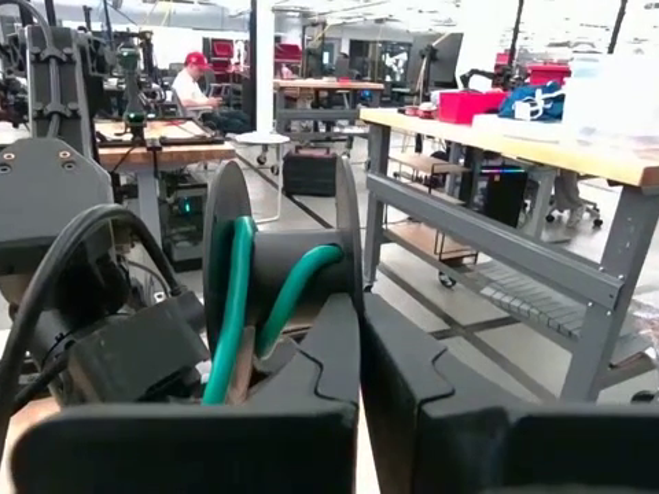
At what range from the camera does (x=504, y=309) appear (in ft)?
4.79

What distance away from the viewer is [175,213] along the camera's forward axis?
8.116ft

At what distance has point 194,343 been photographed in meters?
0.22

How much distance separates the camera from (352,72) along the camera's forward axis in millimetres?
5106

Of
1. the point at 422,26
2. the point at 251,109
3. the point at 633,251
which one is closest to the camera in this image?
the point at 633,251

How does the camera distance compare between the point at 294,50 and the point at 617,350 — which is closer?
the point at 617,350

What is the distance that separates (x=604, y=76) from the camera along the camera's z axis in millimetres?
1064

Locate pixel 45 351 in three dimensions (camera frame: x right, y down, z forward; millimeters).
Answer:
(-151, 56, 229)

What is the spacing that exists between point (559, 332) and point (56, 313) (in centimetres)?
137.7

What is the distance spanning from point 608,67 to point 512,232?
0.51 m

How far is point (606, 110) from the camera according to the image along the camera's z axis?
3.562ft

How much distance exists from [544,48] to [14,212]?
417.3 centimetres

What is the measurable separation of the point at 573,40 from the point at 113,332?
4124mm

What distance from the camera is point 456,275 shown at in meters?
1.70

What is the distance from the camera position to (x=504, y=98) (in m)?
1.50

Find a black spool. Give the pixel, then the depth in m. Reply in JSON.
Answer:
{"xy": [284, 261], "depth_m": 0.128}

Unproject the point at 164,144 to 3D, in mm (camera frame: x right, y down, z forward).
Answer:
(-734, -452, 1920)

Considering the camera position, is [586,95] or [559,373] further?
[559,373]

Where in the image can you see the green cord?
(234, 287)
